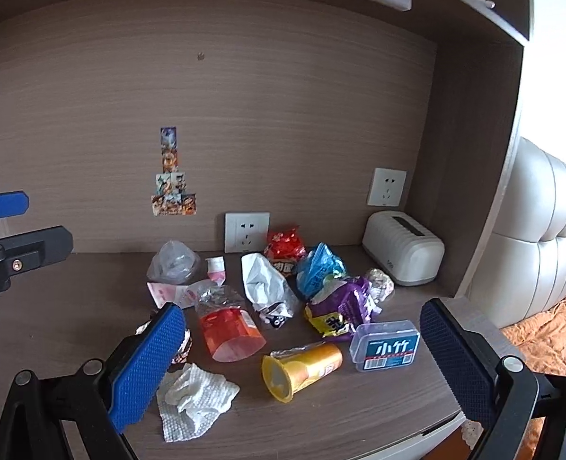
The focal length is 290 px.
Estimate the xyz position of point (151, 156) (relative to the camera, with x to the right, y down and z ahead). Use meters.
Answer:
(-0.228, -0.124, 0.454)

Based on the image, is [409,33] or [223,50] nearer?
[223,50]

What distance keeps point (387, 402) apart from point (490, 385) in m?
0.296

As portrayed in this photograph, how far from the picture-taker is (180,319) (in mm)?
107

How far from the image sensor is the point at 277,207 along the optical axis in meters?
0.557

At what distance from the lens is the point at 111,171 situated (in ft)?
1.457

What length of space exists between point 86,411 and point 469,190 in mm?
569

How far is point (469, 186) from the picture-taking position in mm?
447

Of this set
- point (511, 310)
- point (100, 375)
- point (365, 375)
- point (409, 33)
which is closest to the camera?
point (100, 375)

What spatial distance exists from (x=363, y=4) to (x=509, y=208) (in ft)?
1.870

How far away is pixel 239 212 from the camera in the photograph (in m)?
0.544

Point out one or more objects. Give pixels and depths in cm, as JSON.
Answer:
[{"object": "desk", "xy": [374, 426], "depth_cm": 26.3}, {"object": "white toaster-like box", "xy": [402, 253], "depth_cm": 49.4}]

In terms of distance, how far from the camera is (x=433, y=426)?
257 millimetres

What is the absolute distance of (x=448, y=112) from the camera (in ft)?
1.557

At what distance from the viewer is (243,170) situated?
507 mm

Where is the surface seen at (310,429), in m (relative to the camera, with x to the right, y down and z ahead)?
(0.026, 0.217, 0.260)

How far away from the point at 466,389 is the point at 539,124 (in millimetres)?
995

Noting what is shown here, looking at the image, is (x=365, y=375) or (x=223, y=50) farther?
(x=223, y=50)
